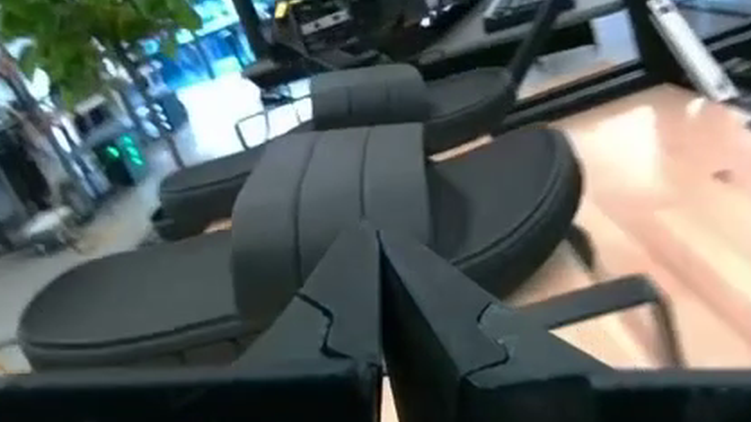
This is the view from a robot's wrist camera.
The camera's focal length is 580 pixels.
Q1. The distance from the gripper fingertips to the black slide at (160, 306) is what in metres? Digits only.
A1. 0.159

